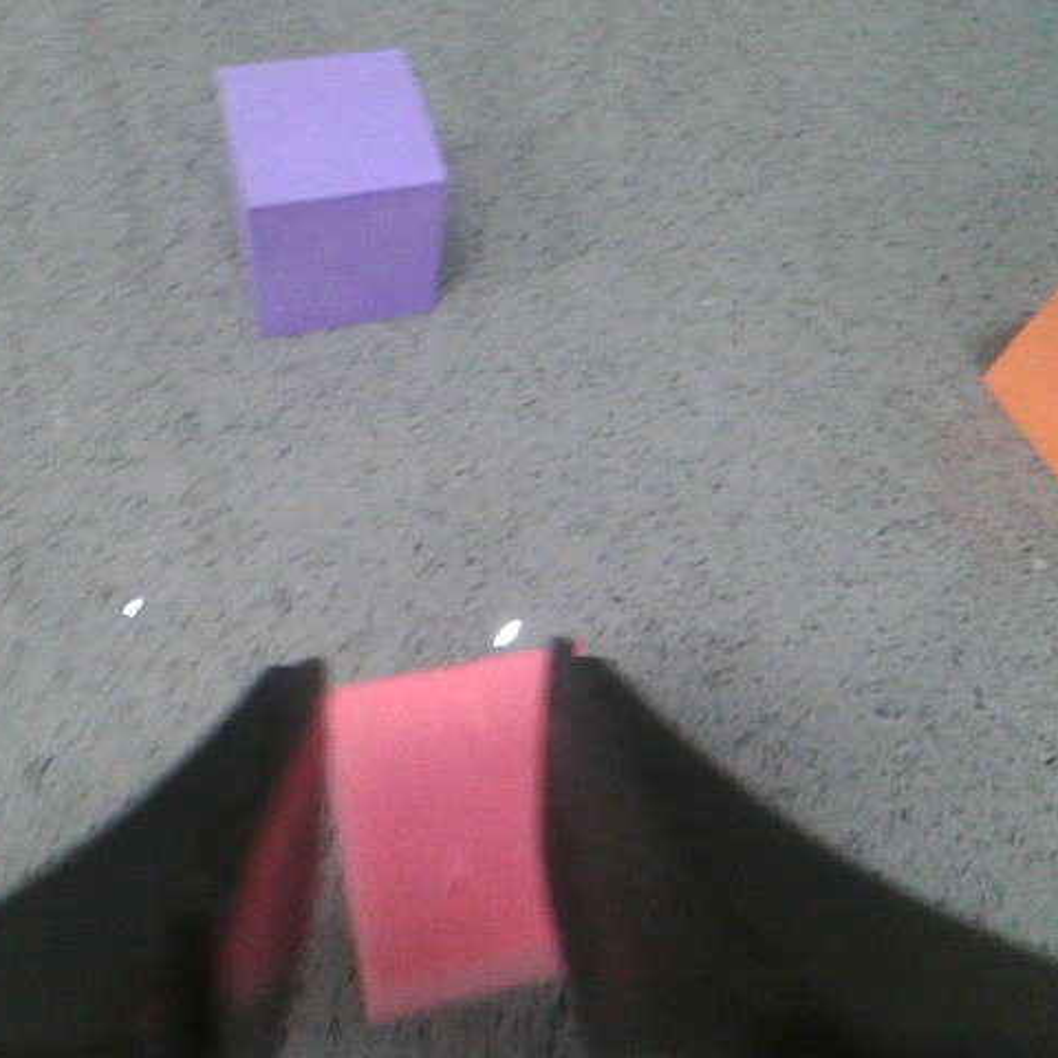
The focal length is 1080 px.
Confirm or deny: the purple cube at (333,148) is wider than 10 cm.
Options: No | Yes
No

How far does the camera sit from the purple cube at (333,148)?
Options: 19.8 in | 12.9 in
12.9 in

